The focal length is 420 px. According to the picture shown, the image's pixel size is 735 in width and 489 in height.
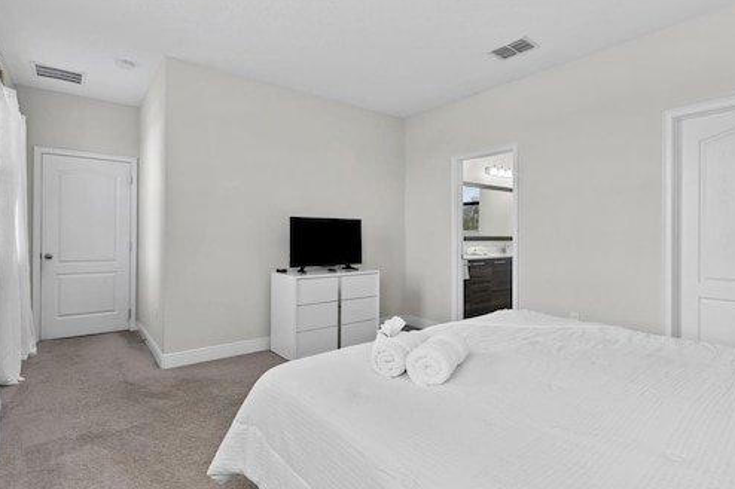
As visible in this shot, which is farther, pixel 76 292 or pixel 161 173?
pixel 76 292

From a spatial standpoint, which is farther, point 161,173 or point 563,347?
point 161,173

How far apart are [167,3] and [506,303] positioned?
475 cm

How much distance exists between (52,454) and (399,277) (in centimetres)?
355

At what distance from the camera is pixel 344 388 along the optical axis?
59.9 inches

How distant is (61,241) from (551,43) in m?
4.96

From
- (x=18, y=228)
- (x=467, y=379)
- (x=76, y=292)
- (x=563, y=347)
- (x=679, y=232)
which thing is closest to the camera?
(x=467, y=379)

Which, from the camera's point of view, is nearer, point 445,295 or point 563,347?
point 563,347

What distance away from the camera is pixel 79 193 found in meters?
4.49

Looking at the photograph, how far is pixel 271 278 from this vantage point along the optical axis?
160 inches

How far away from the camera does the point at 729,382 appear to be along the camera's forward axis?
1.58 m

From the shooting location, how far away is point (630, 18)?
2.71 m

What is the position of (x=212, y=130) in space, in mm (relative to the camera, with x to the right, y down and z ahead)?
(-1362, -1009, 3694)

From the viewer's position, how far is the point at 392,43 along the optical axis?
124 inches

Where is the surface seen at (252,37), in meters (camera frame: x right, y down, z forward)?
(-0.85, -1.54, 3.10)

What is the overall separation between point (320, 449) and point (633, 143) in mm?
3024

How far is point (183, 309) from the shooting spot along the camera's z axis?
11.8ft

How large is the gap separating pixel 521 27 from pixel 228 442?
3051 mm

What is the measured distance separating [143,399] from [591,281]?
337cm

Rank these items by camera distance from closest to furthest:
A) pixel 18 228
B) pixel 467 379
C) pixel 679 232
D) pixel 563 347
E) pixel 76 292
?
pixel 467 379 → pixel 563 347 → pixel 679 232 → pixel 18 228 → pixel 76 292

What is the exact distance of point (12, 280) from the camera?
2.93 metres

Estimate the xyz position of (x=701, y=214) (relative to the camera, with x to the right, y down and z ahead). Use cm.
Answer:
(221, -20, 274)

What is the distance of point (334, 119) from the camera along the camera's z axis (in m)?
4.47
